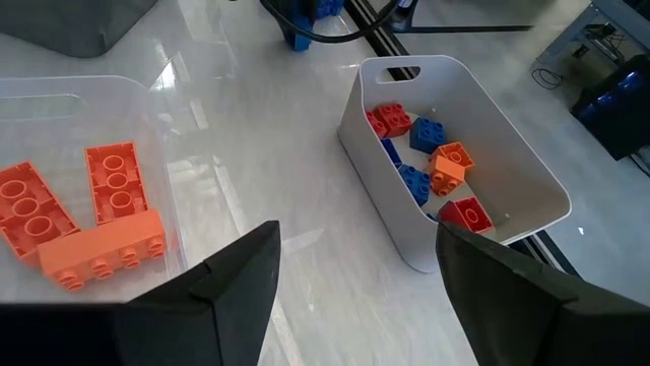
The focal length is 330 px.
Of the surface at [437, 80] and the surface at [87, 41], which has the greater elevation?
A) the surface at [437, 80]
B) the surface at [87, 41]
A
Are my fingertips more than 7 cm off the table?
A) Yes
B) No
A
